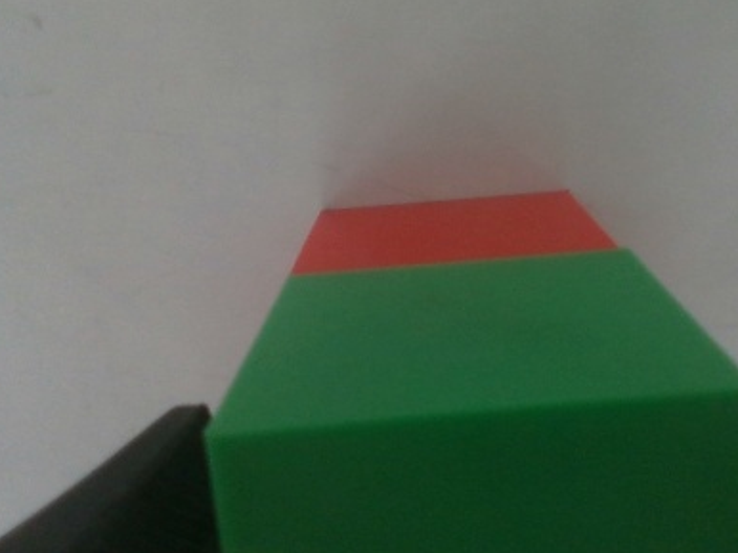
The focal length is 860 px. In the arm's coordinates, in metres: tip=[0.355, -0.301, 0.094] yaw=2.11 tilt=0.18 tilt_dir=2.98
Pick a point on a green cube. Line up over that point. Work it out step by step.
Green cube: pixel (484, 423)
Where the gripper would land: (492, 466)
Offset right in the image ≈ -0.005 m
Offset up in the image ≈ 0.019 m
Image right, in the arm's axes = (cos(yaw), sin(yaw)) = (cos(2.11), sin(2.11)) = (-0.513, 0.858)
Image up, in the arm's axes = (-sin(yaw), cos(yaw)) = (-0.858, -0.513)
Move = offset right * image right + offset up * image up = -0.005 * (-0.513, 0.858) + 0.019 * (-0.858, -0.513) = (-0.014, -0.014) m
Goal = tip + move = (0.355, -0.301) + (-0.014, -0.014) = (0.341, -0.315) m
Length of the move = sqrt((-0.014)^2 + (-0.014)^2) = 0.01980 m
Lined up before the move (within 0.02 m)? 0.01980 < 0.02, so yes
